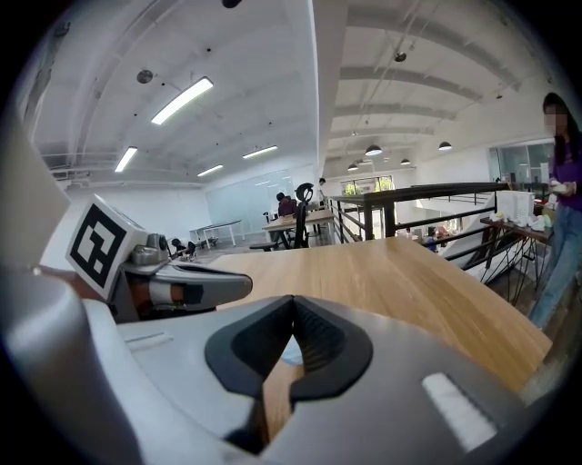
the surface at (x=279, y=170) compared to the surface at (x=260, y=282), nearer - The surface at (x=260, y=282)
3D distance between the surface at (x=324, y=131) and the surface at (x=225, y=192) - 16.1 feet
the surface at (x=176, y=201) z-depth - 15.1 feet
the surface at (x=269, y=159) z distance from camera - 16.3 feet
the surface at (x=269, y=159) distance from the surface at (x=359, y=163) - 13.2 feet
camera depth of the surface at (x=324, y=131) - 6.7 feet
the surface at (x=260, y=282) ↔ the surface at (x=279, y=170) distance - 16.9 feet
